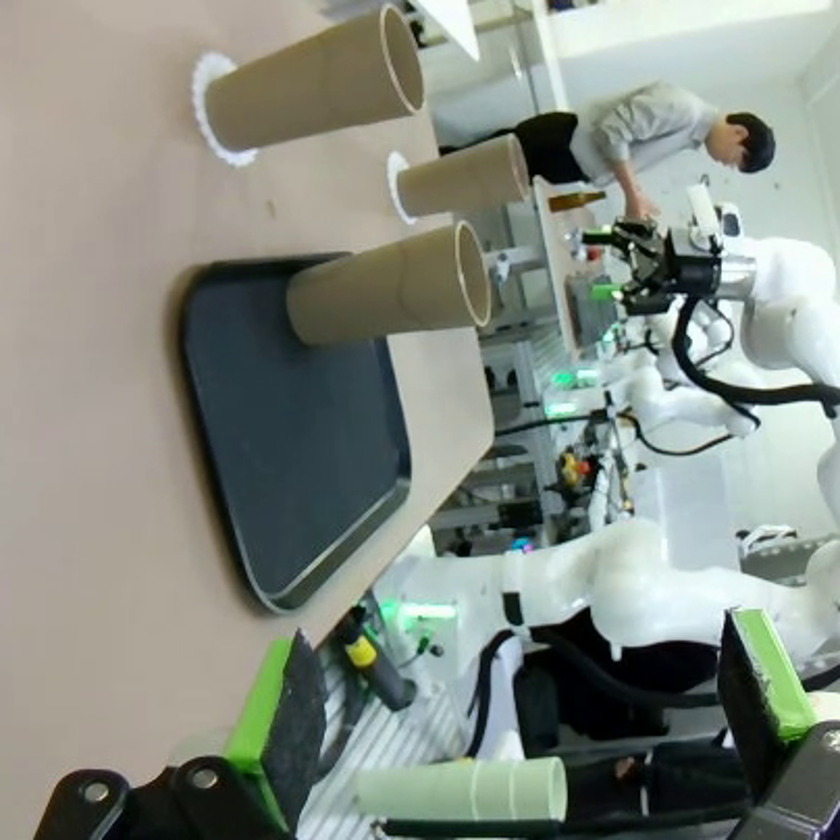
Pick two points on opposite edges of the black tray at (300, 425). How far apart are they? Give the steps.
Real size ~ 26.1 cm
Edges: (264, 261), (332, 570)
Size in pixels = sqrt((332 - 264)**2 + (570 - 261)**2) = 316 px
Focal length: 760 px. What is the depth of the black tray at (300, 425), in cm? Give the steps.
Distance = focal length * real size / size in pixels = 760 * 26.1 / 316 = 62.8 cm
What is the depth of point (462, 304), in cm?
57.9
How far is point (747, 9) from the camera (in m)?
3.596
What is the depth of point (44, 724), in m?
0.305
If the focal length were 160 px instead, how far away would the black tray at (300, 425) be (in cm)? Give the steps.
Distance = focal length * real size / size in pixels = 160 * 26.1 / 316 = 13.2 cm
